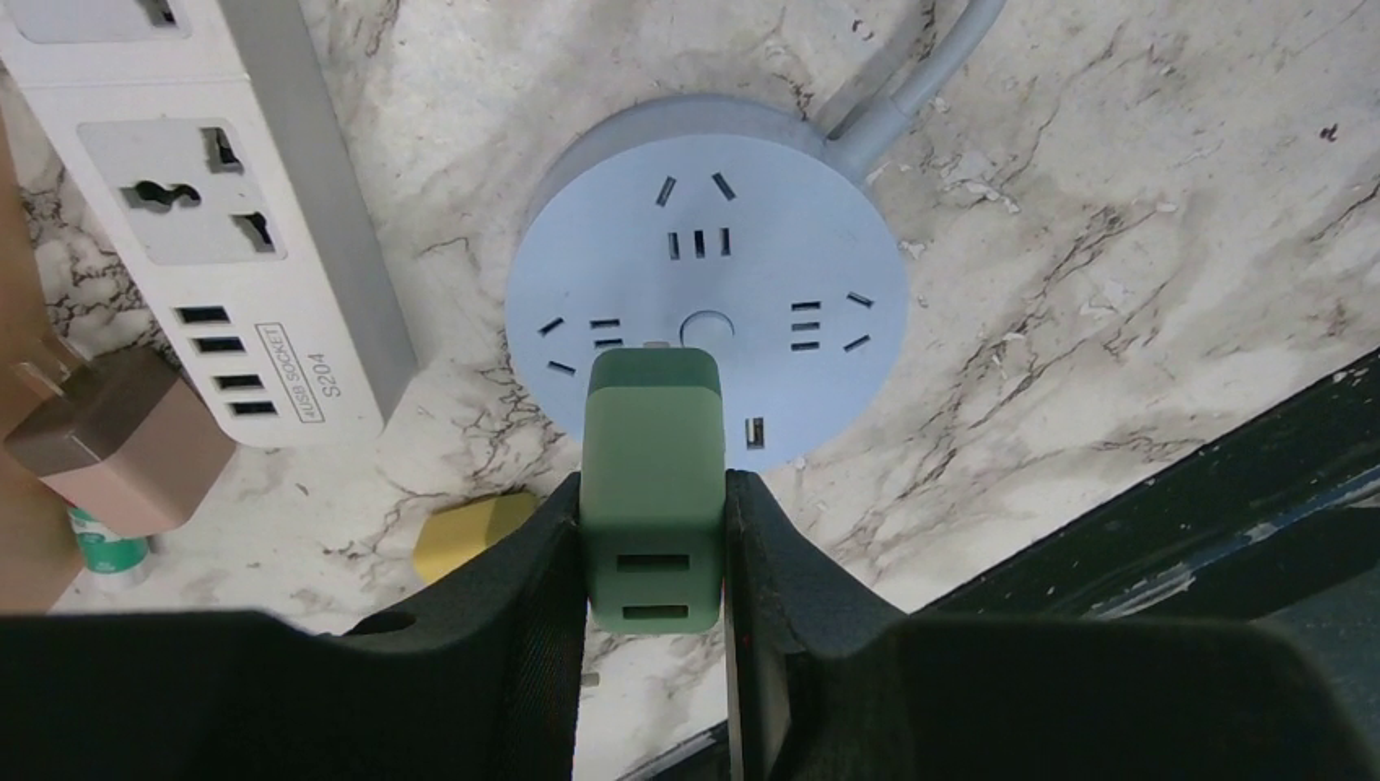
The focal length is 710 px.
Tell me the coordinates of the white power strip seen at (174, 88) in the camera's frame of reference, where the axes are x right, y down, z forward, in m. (-0.109, -0.065, 0.146)
Give three numbers, x, y, z, in m: the position of the green plug relative to the camera, with axes x right, y down, z forward. (-0.008, 0.002, 0.134)
